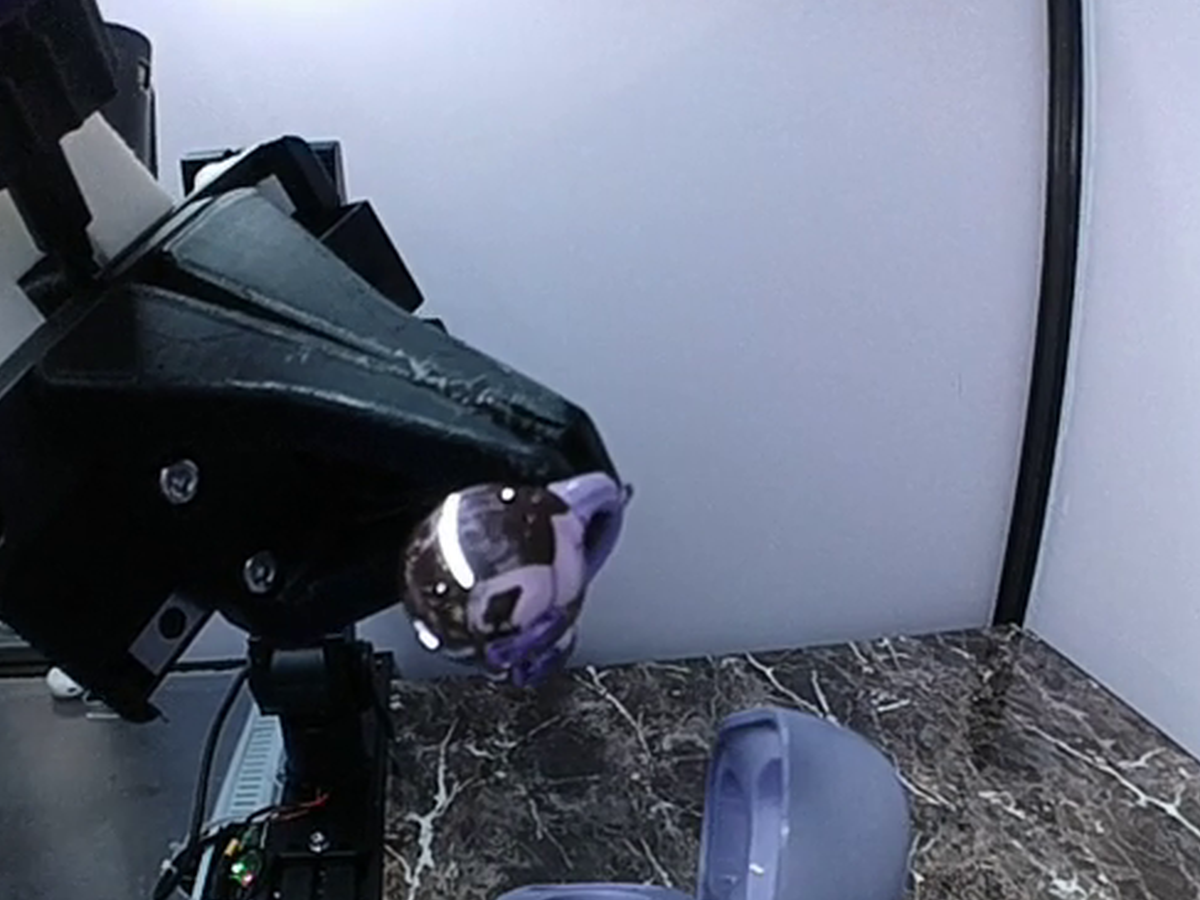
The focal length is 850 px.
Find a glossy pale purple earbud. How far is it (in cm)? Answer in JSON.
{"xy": [503, 558], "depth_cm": 8.3}
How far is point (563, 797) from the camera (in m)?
0.62
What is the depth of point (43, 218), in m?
0.10
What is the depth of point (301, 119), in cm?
63.6
